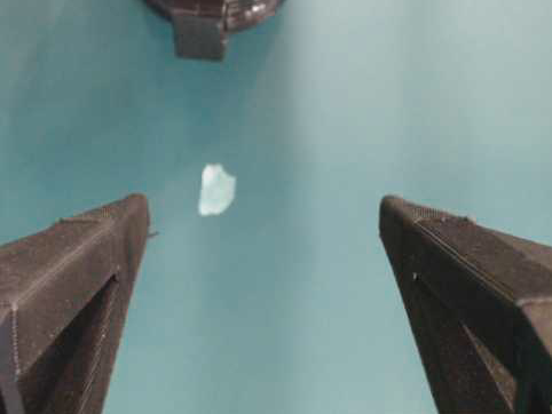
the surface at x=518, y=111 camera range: 267 mm
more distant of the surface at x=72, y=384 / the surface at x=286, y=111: the surface at x=286, y=111
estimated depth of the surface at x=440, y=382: 134 mm
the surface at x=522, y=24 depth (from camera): 276 mm
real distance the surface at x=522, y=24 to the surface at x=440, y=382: 187 mm
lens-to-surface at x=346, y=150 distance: 258 mm
